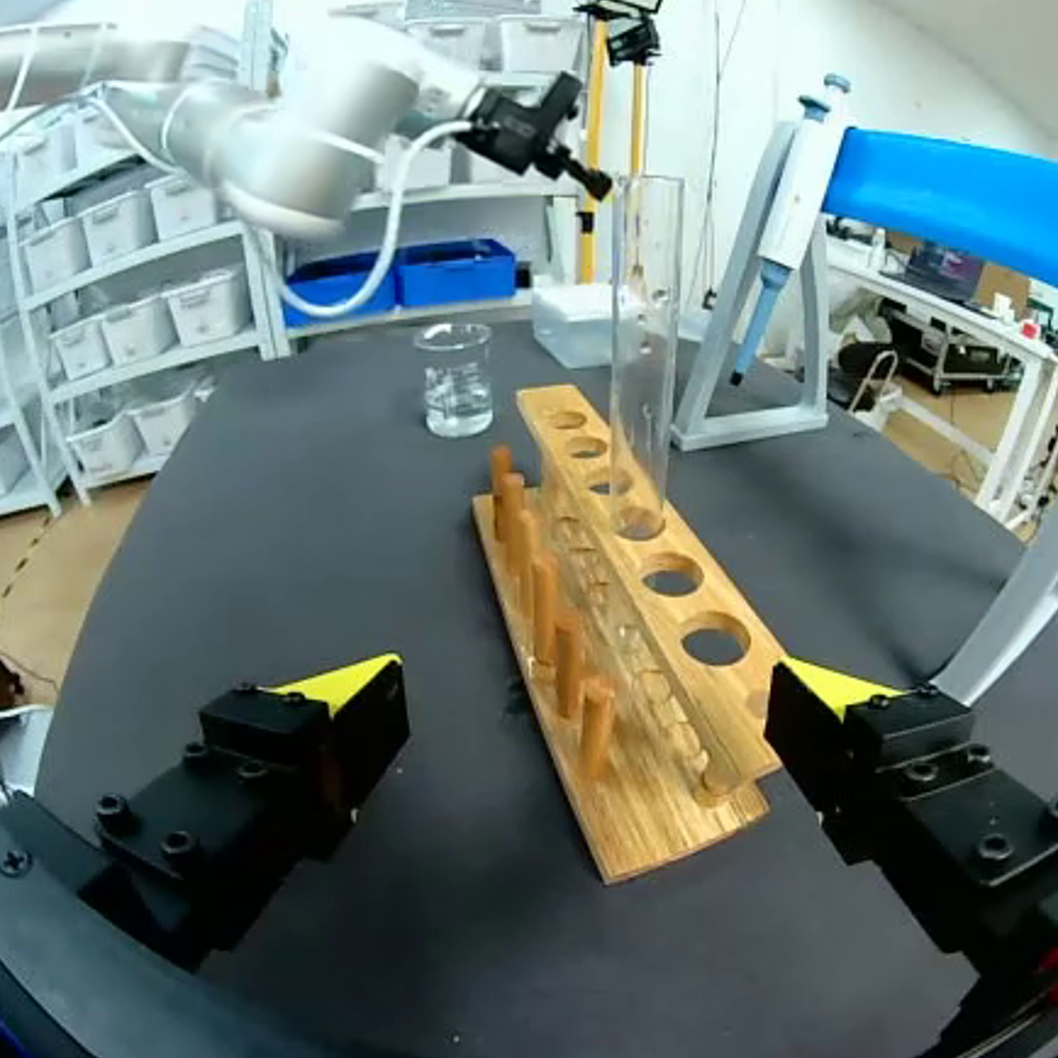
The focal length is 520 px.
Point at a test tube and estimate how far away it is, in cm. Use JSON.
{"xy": [647, 201], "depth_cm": 12.9}
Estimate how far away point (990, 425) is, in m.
2.381
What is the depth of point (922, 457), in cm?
201.3
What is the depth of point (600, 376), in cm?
54.0
